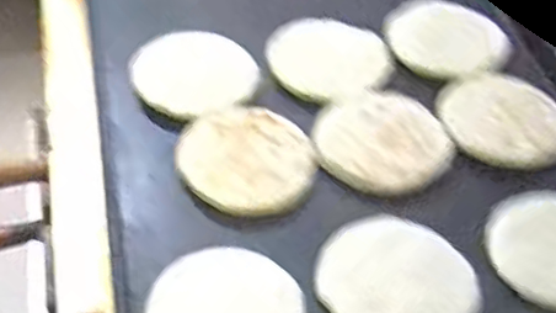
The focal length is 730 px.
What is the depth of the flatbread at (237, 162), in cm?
68.6
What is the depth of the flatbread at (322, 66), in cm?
76.6
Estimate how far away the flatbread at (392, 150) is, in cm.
70.5
